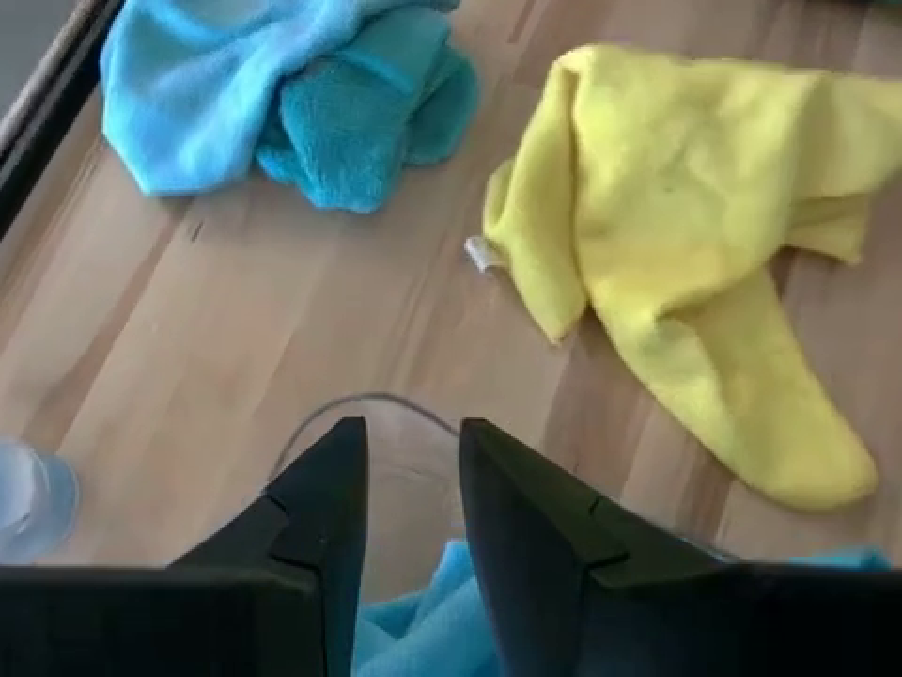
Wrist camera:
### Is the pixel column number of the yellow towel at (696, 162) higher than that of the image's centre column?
yes

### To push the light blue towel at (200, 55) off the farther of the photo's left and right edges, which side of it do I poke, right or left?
left

